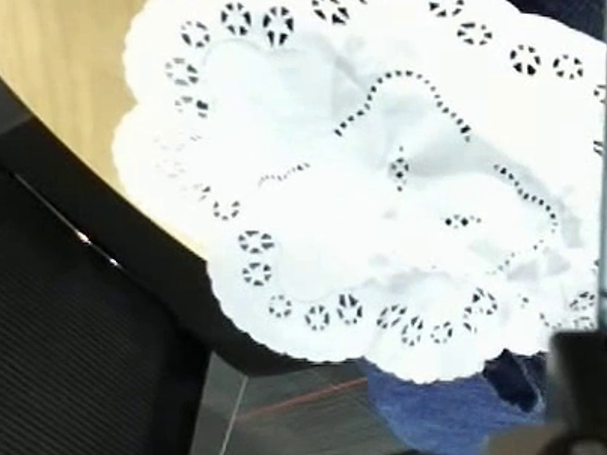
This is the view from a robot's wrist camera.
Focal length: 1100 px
1. What's the camera's distance to the surface at (201, 210) in centimetres? A rough figure will do. Spell it out.
fifty centimetres
2. The surface at (107, 428) and the surface at (192, 210): which of them is farther from the lens?
the surface at (107, 428)
3. Could you check which is nearer to the camera, the surface at (172, 134) or the surface at (127, 419)?
the surface at (172, 134)
4. Compute the depth of the surface at (289, 330) in camera coordinates. Use centimetres. A rough figure will do. Spell it out.
fifty-two centimetres
